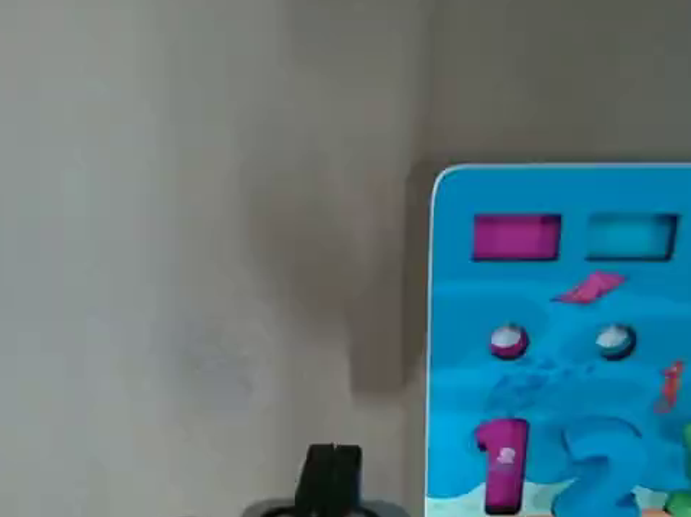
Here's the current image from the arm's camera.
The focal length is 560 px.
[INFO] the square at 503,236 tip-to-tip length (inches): 1
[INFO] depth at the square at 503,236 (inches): 6
